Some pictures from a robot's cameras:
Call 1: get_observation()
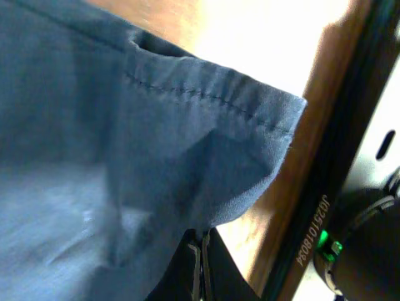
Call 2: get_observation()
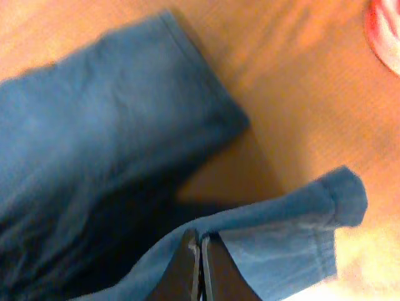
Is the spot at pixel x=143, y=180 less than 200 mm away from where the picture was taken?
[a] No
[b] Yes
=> [a] No
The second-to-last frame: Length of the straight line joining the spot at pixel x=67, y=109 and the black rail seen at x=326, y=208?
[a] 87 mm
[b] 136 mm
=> [b] 136 mm
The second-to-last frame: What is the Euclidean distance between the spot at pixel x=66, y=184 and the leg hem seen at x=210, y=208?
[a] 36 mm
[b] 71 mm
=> [b] 71 mm
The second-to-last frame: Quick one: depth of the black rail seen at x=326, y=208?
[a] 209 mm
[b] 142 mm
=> [b] 142 mm
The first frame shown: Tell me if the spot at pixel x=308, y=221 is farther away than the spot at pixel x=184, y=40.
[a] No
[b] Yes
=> [b] Yes
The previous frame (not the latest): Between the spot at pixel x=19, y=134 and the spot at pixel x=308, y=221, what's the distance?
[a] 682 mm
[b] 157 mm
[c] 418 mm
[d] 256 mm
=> [b] 157 mm
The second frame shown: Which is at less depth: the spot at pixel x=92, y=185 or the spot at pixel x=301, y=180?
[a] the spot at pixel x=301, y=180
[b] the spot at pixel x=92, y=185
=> [a] the spot at pixel x=301, y=180
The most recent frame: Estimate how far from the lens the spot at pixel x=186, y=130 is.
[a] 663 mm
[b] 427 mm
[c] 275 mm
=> [c] 275 mm
